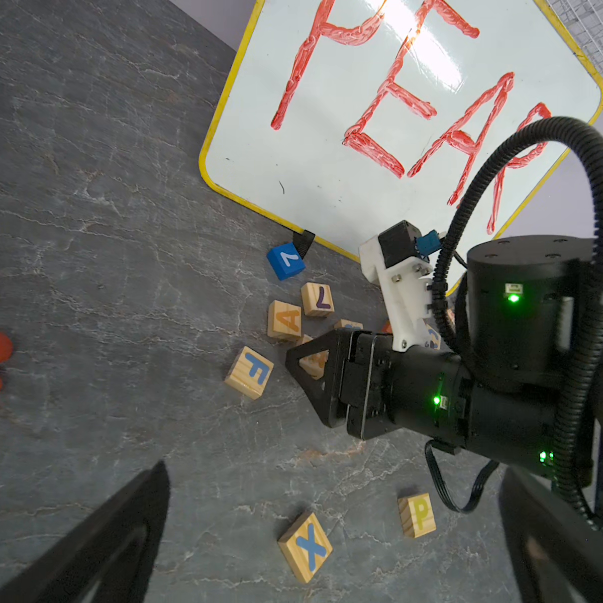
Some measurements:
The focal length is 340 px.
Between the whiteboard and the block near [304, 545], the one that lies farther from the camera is the whiteboard.
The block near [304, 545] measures 0.033 meters across.
